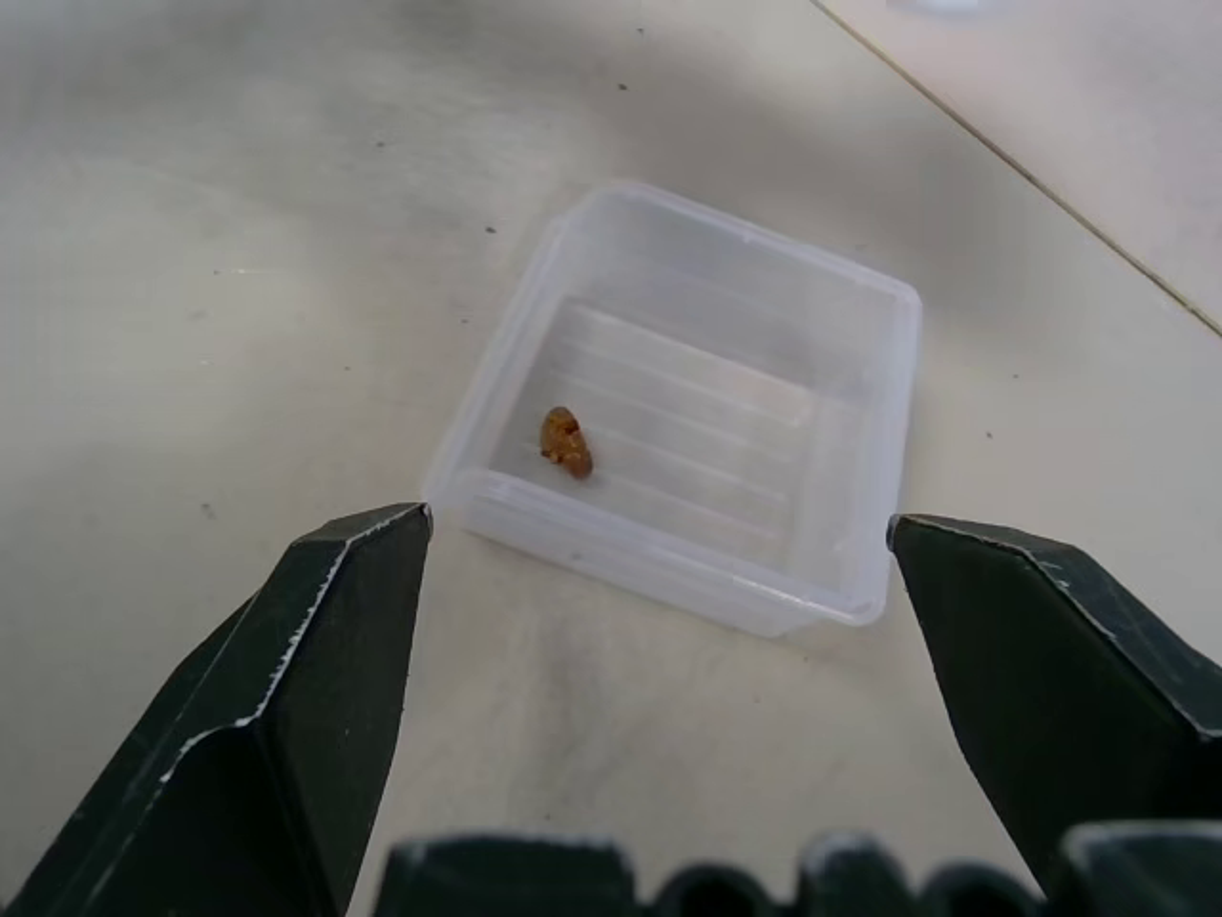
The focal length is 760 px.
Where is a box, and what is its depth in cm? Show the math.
Position in the image: (841, 480)
Edge pixels: (495, 335), (900, 485)
Span in the image = √((900 - 495)² + (485 - 335)²) = 432 px
Physical span ≈ 12.1 cm
Distance from the camera = focal length · physical span / span in the image = 760 · 12.1 / 432 = 21.3 cm
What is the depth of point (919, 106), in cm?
31.4
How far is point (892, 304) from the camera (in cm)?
25.1
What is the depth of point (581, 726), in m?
0.176
